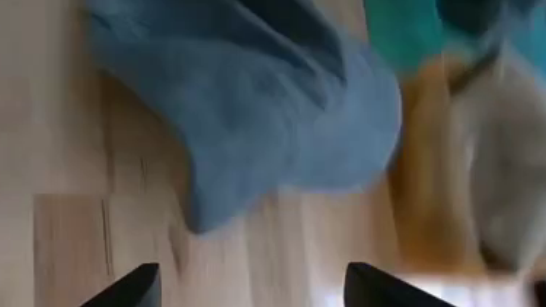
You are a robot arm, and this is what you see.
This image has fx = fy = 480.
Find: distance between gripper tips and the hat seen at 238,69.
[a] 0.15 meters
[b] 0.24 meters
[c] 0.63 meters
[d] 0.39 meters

[a] 0.15 meters

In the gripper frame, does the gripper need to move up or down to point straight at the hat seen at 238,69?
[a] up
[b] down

[a] up

